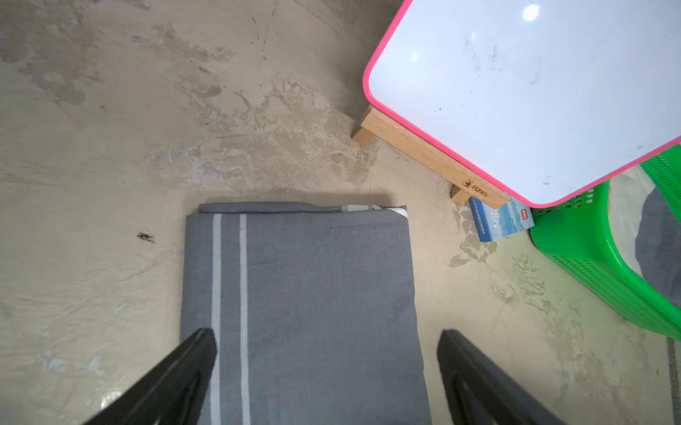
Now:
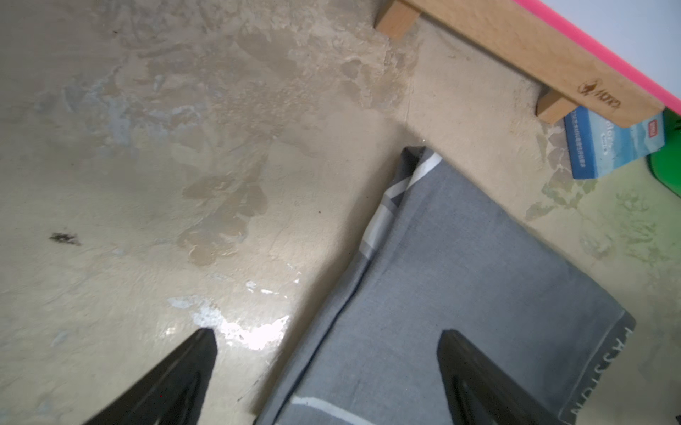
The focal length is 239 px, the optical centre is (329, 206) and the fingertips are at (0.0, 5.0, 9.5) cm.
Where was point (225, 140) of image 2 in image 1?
[257, 189]
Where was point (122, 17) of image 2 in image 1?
[212, 117]
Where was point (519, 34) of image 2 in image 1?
[424, 152]
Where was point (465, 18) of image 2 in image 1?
[397, 142]
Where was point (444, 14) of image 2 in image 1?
[386, 138]
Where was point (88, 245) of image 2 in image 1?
[159, 244]
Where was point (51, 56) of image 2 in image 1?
[168, 132]
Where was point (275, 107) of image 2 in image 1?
[290, 173]
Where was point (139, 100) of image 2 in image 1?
[211, 160]
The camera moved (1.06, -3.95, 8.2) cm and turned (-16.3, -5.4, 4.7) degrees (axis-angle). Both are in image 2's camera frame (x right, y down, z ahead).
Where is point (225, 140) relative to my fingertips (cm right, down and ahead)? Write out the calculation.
Match in image 1: (257, 189)
Lens distortion: small
With the camera's turn undone = (257, 189) rotated by (16.3, 5.4, -4.7) degrees = (274, 124)
Parallax in x = 274 - 225 = 49 px
Pixels from centre = 274 - 329 = -55 px
Depth = (focal length * move right - pixels from centre * move ahead) / parallax = (239 * 1.06 - (-55) * 8.2) / 49 = (253.34 - (-451)) / 49 = 704.34 / 49 = 14.4 cm
Right of the camera ≈ -6.3 cm
Down from the camera ≈ -3.7 cm
Offset = (right, down, depth) - fingertips = (-6.3, -3.7, 14.4) - (0.0, 5.0, 9.5) = (-6.3, -8.7, 4.9) cm
Would the fingertips close on that exact spot? no
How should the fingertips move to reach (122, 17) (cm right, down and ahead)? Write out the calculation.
Match in image 1: (212, 117)
Lens distortion: small
With the camera's turn undone = (212, 117) rotated by (16.3, 5.4, -4.7) degrees = (213, 45)
Parallax in x = 213 - 122 = 91 px
Pixels from centre = 213 - 329 = -116 px
Depth = (focal length * move right - pixels from centre * move ahead) / parallax = (239 * 1.06 - (-116) * 8.2) / 91 = (253.34 - (-951.2)) / 91 = 1204.54 / 91 = 13.2 cm
Right of the camera ≈ -11.5 cm
Down from the camera ≈ -9.9 cm
Offset = (right, down, depth) - fingertips = (-11.5, -9.9, 13.2) - (0.0, 5.0, 9.5) = (-11.5, -14.9, 3.7) cm
Would the fingertips close on that exact spot? no
